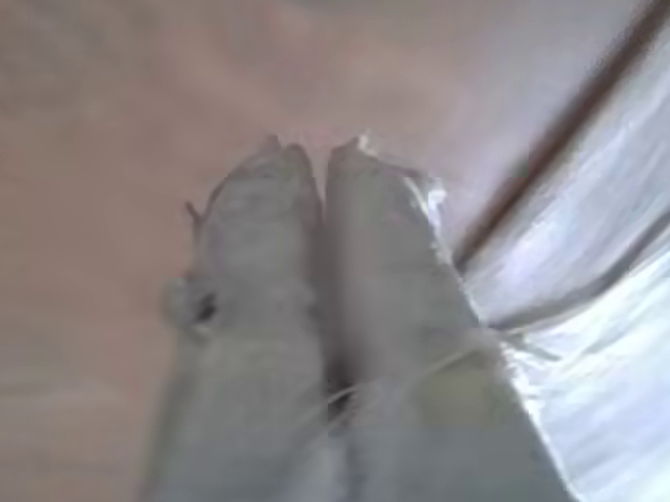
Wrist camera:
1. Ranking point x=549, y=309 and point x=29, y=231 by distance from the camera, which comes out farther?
point x=549, y=309
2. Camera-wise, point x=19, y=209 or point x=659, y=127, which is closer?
point x=19, y=209
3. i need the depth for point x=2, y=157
about 574 mm
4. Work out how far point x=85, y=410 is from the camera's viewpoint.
about 737 mm
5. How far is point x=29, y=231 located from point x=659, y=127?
about 472 mm
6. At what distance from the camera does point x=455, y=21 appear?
about 644 mm
